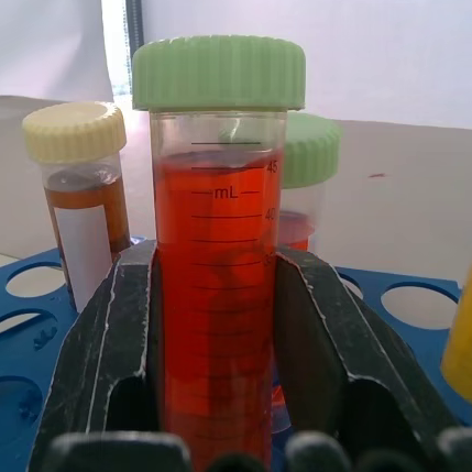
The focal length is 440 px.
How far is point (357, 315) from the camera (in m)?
0.067
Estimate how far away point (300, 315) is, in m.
0.074
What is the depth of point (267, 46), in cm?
7.2
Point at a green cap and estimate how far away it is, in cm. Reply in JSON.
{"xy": [202, 70], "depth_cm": 7.1}
